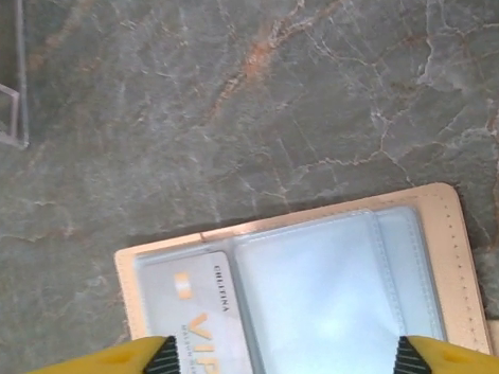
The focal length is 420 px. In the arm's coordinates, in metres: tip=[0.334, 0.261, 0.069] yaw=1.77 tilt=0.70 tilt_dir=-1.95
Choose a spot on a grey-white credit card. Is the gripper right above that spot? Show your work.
Grey-white credit card: at (188, 292)
Going straight down, the gripper lands at: (369, 299)
Offset right in the picture ≈ -0.078 m
Offset up in the picture ≈ -0.011 m
Picture right, in the arm's axes = (cos(yaw), sin(yaw)) = (cos(1.77), sin(1.77)) = (-0.198, 0.980)
Picture up, in the arm's axes = (-sin(yaw), cos(yaw)) = (-0.980, -0.198)
Move = offset right × picture right + offset up × picture up = -0.078 × (-0.198, 0.980) + (-0.011) × (-0.980, -0.198) = (0.026, -0.074) m
Target = tip + move = (0.334, 0.261) + (0.026, -0.074) = (0.360, 0.187) m
Distance to move = √(0.026² + (-0.074)²) = 0.078 m
Lined up (within 0.02 m)? 0.078 ≥ 0.02, so no
